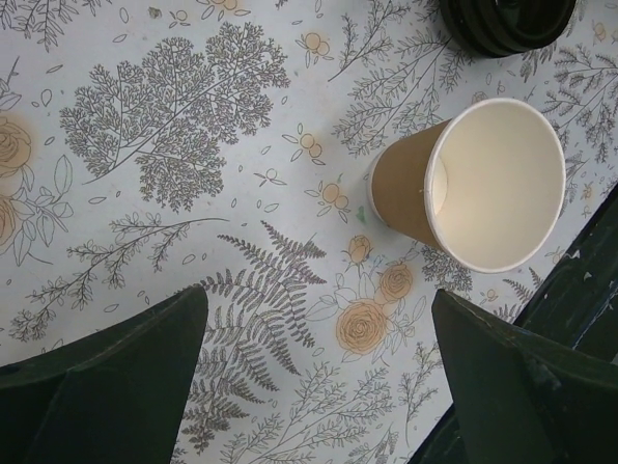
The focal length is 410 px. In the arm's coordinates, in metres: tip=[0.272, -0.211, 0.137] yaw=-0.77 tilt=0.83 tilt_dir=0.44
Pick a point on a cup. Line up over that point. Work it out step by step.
Cup: pixel (473, 184)
Where the gripper would land: (255, 257)
Offset right in the image ~ 0.143 m
Offset up in the image ~ 0.048 m
Image right, in the arm's axes = (cos(yaw), sin(yaw)) = (cos(-0.77), sin(-0.77)) = (0.718, -0.696)
Image up, in the arm's axes = (-sin(yaw), cos(yaw)) = (0.696, 0.718)
Move = offset right * image right + offset up * image up = 0.143 * (0.718, -0.696) + 0.048 * (0.696, 0.718) = (0.136, -0.065) m
Goal = tip + move = (0.272, -0.211) + (0.136, -0.065) = (0.408, -0.276) m
Length of the move = sqrt(0.136**2 + (-0.065)**2) = 0.151 m
Lined up already (within 0.02 m)? 0.151 >= 0.02, so no
